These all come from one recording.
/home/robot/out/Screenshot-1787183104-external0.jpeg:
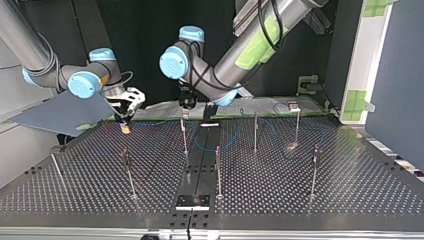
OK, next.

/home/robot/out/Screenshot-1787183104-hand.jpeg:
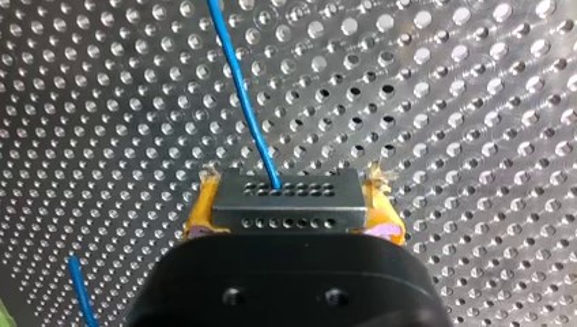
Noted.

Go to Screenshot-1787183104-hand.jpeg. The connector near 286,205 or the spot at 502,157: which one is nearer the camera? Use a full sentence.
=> Comparing how far the connector near 286,205 and the spot at 502,157 are from the camera, the nearer is the connector near 286,205.
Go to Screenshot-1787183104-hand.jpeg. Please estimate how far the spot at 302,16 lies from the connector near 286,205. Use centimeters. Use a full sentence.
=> The vector from the spot at 302,16 to the connector near 286,205 has a length of 15.9 centimeters.
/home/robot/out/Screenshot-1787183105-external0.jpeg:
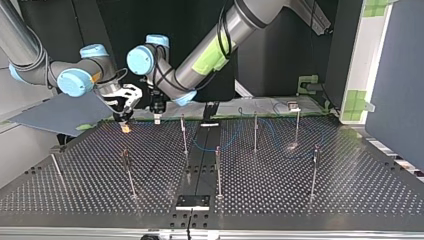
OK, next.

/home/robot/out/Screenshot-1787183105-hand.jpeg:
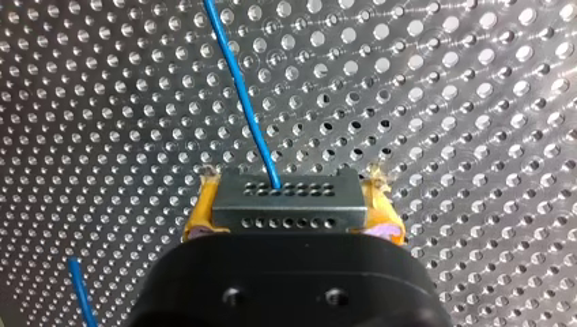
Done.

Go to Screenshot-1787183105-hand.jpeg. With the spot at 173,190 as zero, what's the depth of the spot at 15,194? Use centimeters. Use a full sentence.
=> The difference in camera distance, the spot at 15,194 minus the spot at 173,190, is 5.9 centimeters.
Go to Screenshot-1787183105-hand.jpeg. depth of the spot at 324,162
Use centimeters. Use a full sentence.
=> The spot at 324,162 has a depth from the camera of 29.9 centimeters.
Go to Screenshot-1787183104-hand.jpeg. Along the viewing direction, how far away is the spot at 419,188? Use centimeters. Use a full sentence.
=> The camera is separated from the spot at 419,188 by 27.7 centimeters.
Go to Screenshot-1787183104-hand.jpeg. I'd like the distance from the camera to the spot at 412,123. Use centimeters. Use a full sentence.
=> From the look of it, the spot at 412,123 is 25.5 centimeters from the camera.
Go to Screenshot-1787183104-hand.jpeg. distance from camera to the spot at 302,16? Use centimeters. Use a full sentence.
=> The spot at 302,16 has a depth from the camera of 24.0 centimeters.
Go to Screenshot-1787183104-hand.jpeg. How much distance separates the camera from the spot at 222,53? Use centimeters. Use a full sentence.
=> The spot at 222,53 sits 26.4 centimeters from the camera.
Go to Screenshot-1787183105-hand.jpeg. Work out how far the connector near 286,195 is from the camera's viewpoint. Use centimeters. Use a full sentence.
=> Looking through the camera, the connector near 286,195 is about 12.3 centimeters away.
